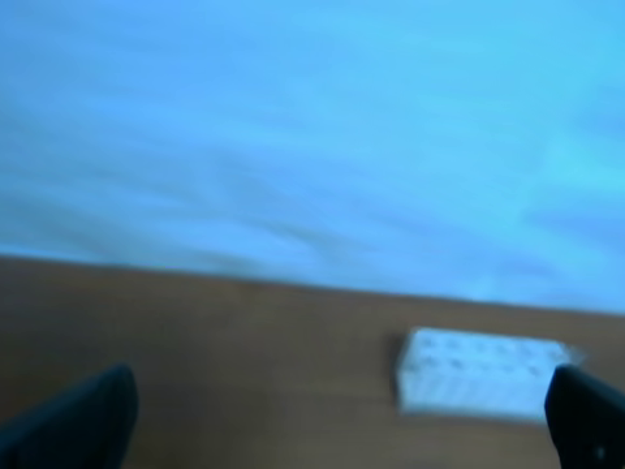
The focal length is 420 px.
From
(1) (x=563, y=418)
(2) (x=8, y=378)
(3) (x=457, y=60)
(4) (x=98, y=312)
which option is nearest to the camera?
(1) (x=563, y=418)

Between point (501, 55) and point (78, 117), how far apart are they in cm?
45.1

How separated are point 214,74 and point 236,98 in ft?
0.102

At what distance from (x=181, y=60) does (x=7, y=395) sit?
1.328ft

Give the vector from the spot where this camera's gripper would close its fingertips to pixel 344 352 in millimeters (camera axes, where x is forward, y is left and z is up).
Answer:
(451, -36, -117)

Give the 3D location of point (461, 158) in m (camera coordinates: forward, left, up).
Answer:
(0.482, -0.174, 0.089)

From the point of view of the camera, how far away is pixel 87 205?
21.95 inches

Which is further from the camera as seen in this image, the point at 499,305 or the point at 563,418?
the point at 499,305

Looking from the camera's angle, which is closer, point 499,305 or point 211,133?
point 211,133

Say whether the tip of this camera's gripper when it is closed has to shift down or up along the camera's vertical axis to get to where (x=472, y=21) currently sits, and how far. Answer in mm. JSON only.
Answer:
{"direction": "up", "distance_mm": 236}

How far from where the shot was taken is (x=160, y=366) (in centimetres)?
51.5

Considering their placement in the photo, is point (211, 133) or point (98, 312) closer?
point (211, 133)

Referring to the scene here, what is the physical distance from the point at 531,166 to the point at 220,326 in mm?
438

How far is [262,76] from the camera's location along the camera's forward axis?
43.3cm

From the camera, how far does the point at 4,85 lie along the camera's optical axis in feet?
1.498

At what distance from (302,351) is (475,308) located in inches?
10.74

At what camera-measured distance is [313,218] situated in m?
0.551

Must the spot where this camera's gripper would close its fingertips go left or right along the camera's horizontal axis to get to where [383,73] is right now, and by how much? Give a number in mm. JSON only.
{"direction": "right", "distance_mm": 66}

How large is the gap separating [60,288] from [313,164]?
15.23 inches

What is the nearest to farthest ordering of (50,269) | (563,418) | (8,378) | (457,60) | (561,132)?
(563,418) < (457,60) < (561,132) < (8,378) < (50,269)

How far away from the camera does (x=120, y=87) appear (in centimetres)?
45.0

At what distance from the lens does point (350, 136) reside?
0.472 meters

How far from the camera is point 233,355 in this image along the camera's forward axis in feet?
1.749

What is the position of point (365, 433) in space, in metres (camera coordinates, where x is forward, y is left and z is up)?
(0.470, -0.060, -0.224)

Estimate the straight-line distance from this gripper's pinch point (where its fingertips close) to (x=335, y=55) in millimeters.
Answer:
383

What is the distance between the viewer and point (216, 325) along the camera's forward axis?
1.855 feet

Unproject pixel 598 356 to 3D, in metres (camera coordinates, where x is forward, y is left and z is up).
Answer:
(0.571, -0.407, -0.173)
